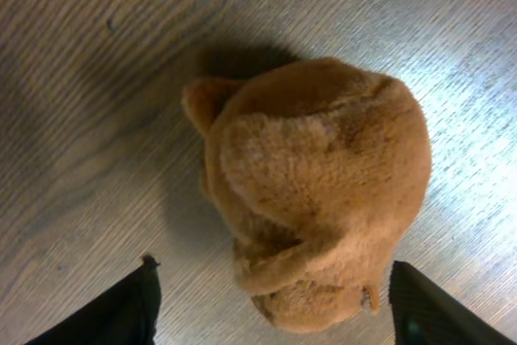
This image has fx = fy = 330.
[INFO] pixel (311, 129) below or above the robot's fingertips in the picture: Above
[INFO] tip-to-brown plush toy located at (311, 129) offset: Right by 1.3 cm, up by 4.0 cm, forward by 1.7 cm
